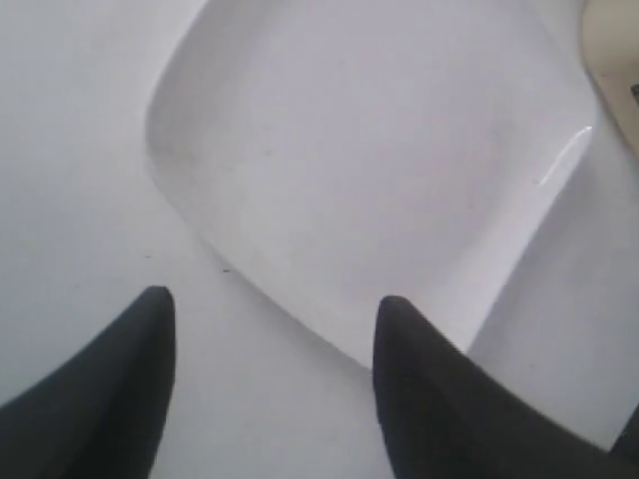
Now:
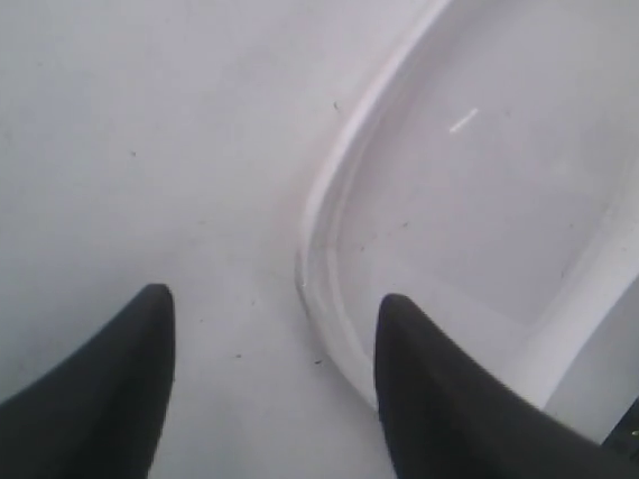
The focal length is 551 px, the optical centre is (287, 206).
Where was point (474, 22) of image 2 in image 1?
[299, 30]
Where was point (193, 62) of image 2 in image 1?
[66, 72]
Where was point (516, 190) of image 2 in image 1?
[383, 150]
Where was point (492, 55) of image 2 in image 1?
[324, 51]
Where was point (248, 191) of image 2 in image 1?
[122, 151]
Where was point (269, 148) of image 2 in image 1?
[134, 123]
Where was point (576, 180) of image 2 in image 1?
[450, 139]
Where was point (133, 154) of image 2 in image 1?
[34, 130]
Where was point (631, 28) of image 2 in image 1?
[466, 15]
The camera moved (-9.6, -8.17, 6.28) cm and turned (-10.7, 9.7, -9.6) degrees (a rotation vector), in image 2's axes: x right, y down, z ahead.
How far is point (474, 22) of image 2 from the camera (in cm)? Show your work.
Same point in image 1: (299, 30)
Lens distortion: small
Without the rotation = (299, 30) rotated by (10.7, -9.7, 9.6) degrees = (244, -97)
Disparity in x = 244 - 474 = -230 px
Pixels from centre = 244 - 287 = -43 px
Depth = (focal length * move right - pixels from centre * move ahead) / disparity = (551 * (-9.6) - (-43) * 6.28) / (-230) = (-5289.6 - (-270.04)) / (-230) = -5019.56 / (-230) = 21.8 cm
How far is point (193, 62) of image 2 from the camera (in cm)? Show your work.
Same point in image 1: (66, 72)
Lens distortion: small
Without the rotation = (66, 72) rotated by (10.7, -9.7, 9.6) degrees = (-34, -112)
Disparity in x = -34 - 193 = -227 px
Pixels from centre = -34 - 287 = -321 px
Depth = (focal length * move right - pixels from centre * move ahead) / disparity = (551 * (-9.6) - (-321) * 6.28) / (-227) = (-5289.6 - (-2015.88)) / (-227) = -3273.72 / (-227) = 14.4 cm
